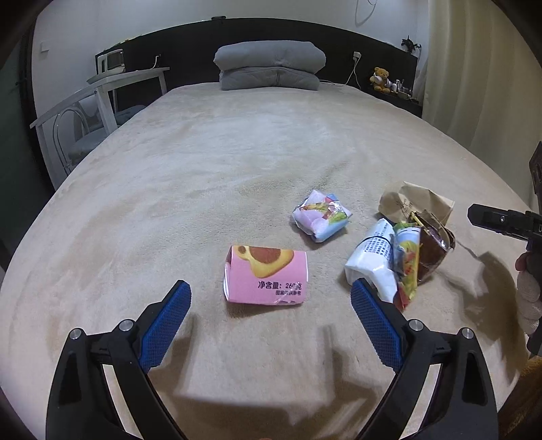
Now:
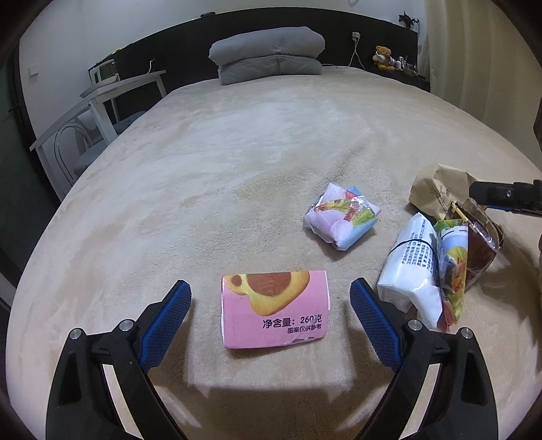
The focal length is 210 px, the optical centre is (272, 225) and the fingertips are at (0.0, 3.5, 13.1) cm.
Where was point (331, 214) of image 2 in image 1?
[313, 213]
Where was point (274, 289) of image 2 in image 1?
[268, 259]
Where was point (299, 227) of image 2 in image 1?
[286, 222]
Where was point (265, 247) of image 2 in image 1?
[259, 234]
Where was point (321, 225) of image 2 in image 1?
[304, 221]
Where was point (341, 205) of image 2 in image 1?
[321, 207]
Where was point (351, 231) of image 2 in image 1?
[327, 226]
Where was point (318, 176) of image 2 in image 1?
[305, 184]
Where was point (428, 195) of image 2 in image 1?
[393, 206]
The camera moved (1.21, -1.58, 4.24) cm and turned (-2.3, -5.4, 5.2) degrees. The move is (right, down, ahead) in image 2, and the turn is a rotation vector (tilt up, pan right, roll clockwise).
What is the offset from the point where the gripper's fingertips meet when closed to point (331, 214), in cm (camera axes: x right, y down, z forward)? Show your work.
In image 1: (313, 213)
Lens distortion: small
With the camera's turn undone = (313, 213) rotated by (2.3, 5.4, -5.2) degrees = (332, 199)
Shift in y = 199 - 214 = -15 px
Pixels from centre = 199 - 225 = -26 px
Depth = (focal length * move down - pixels from centre * move ahead) / shift = (210 * (-1.58) - (-26) * 4.24) / (-15) = (-331.8 - (-110.24)) / (-15) = -221.56 / (-15) = 14.8 cm
Right of the camera = (x - centre x) * depth / focal length = (331 - 272) * 14.8 / 210 = 4.2 cm
Down from the camera = (y - centre y) * depth / focal length = (214 - 225) * 14.8 / 210 = -0.8 cm
From the fingertips = (right, down, depth) - fingertips = (4.2, -0.8, 14.8) - (0.0, 3.5, 13.1) = (4.2, -4.3, 1.7) cm
Would the fingertips close on that exact spot? no
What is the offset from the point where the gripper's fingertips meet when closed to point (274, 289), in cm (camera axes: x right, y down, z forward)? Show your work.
In image 1: (268, 259)
Lens distortion: small
With the camera's turn undone = (268, 259) rotated by (2.3, 5.4, -5.2) degrees = (290, 250)
Shift in y = 250 - 289 = -39 px
Pixels from centre = 250 - 225 = 25 px
Depth = (focal length * move down - pixels from centre * move ahead) / shift = (210 * (-1.58) - 25 * 4.24) / (-39) = (-331.8 - 106) / (-39) = -437.8 / (-39) = 11.2 cm
Right of the camera = (x - centre x) * depth / focal length = (274 - 272) * 11.2 / 210 = 0.1 cm
Down from the camera = (y - centre y) * depth / focal length = (289 - 225) * 11.2 / 210 = 3.4 cm
From the fingertips = (right, down, depth) - fingertips = (0.1, 3.4, 11.2) - (0.0, 3.5, 13.1) = (0.1, -0.1, -1.9) cm
Would the fingertips close on that exact spot? yes
